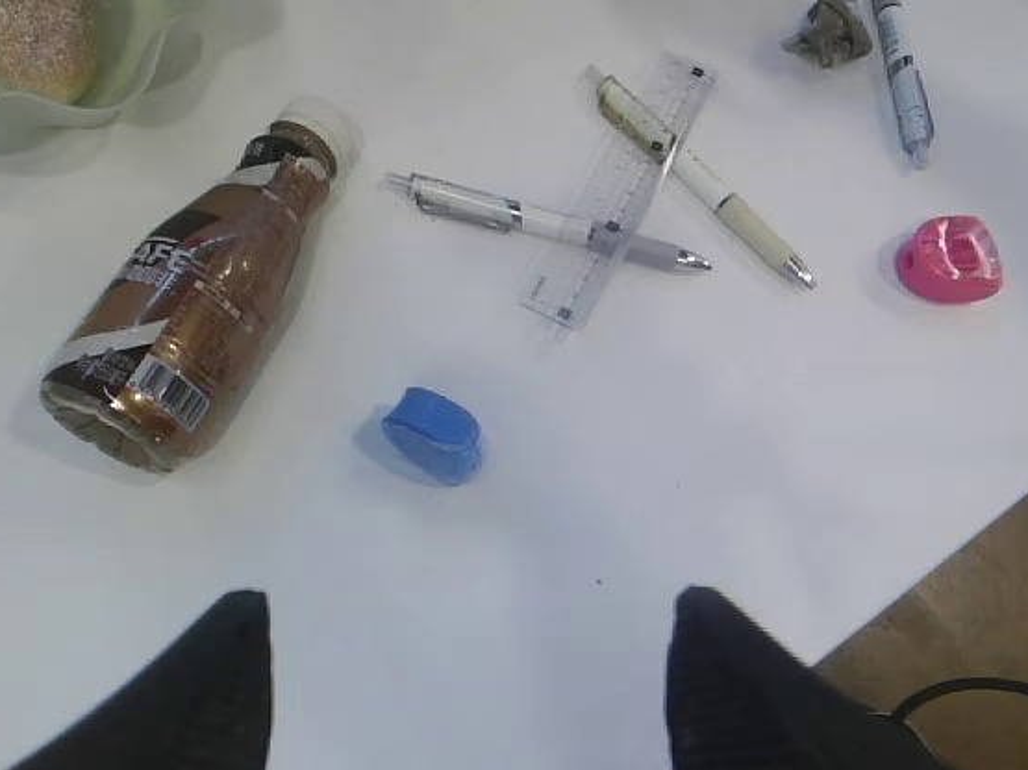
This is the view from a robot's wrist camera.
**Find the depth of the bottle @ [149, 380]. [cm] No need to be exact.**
It's 31 centimetres away.

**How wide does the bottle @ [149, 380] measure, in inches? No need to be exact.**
2 inches or so.

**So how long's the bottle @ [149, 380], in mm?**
I'd guess 168 millimetres.

